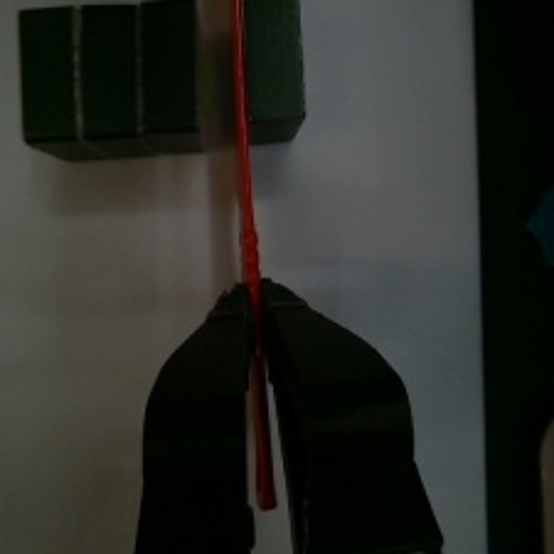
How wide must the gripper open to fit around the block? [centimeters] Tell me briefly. 1.5 cm, roughly.
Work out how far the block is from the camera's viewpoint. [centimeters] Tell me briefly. Depth: 10.8 cm.
